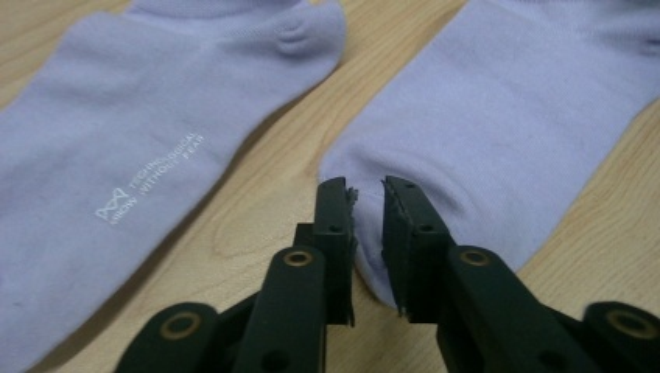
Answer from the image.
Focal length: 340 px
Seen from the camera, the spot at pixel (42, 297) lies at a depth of 4.0 inches.
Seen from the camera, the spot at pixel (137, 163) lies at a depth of 4.8 inches.
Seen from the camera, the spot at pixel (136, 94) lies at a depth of 5.1 inches.
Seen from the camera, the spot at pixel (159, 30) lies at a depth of 5.4 inches.
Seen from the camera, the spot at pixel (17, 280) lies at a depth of 4.1 inches.
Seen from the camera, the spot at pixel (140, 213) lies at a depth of 4.5 inches.
